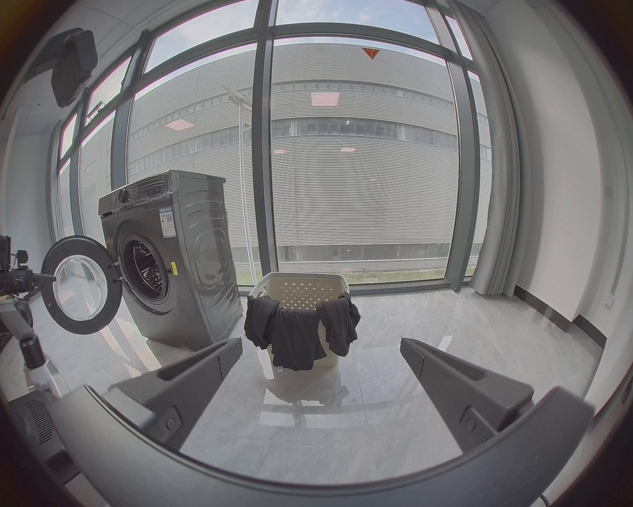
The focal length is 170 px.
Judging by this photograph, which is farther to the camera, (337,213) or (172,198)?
(337,213)

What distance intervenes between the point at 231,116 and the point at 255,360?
148.3 cm

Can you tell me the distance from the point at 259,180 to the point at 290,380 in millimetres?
1020

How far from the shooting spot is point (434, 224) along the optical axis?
3.777 ft

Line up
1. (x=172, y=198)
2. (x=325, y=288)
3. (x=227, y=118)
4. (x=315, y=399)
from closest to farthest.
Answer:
(x=172, y=198), (x=315, y=399), (x=325, y=288), (x=227, y=118)

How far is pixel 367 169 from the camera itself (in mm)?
1035

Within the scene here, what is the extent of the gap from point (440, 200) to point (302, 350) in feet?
4.40

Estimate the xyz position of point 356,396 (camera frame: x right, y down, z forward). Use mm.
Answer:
(150, 541, 525)

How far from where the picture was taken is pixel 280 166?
102.8 cm

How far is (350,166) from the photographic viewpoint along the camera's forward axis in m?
1.03

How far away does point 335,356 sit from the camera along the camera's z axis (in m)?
0.65

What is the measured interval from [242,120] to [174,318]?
48.20 inches

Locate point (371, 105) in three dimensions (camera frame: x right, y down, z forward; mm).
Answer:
(358, -977, 886)

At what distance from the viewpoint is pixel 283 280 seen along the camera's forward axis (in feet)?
2.68

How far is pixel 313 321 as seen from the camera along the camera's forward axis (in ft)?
1.82

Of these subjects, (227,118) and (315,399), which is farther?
(227,118)

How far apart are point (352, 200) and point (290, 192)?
410 millimetres

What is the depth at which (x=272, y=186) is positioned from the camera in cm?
107.0

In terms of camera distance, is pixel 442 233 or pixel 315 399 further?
pixel 442 233

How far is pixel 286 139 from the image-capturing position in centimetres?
97.0

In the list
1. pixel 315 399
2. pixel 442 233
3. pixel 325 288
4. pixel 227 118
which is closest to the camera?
pixel 315 399

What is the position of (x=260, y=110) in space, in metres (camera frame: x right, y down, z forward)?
(-0.325, -0.829, 0.784)

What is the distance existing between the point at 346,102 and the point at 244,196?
3.016ft
